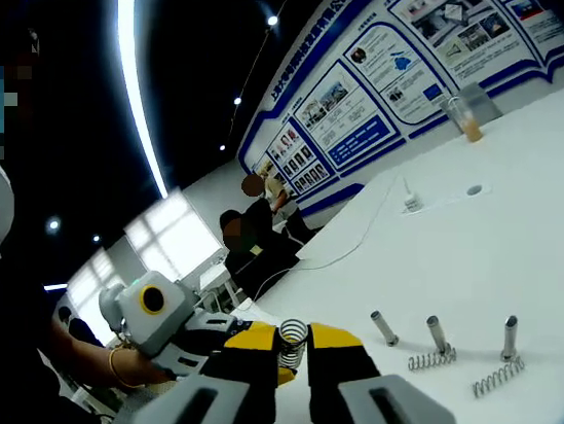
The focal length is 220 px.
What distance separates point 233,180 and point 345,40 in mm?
4029

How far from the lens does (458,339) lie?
13.8 cm

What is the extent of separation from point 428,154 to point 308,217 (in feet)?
11.78

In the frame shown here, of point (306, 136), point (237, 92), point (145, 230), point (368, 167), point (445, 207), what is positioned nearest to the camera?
point (445, 207)

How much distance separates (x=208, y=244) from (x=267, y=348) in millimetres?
4843

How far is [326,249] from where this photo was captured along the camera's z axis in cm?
69.3

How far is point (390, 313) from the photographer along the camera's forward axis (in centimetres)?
25.7

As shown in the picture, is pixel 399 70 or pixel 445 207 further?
pixel 399 70

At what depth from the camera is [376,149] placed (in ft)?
7.61

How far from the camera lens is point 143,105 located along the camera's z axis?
1.54m

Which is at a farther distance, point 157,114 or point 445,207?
point 157,114

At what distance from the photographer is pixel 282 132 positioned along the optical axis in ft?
11.03

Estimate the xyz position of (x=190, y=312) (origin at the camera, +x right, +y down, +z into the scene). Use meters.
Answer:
(-0.096, 0.102, 0.193)

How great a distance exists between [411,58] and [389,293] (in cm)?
211.8

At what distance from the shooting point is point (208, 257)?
14.801 ft

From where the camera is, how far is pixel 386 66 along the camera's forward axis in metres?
1.57

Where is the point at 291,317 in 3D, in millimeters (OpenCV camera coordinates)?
(19, 236, 444)

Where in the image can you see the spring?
(291, 343)
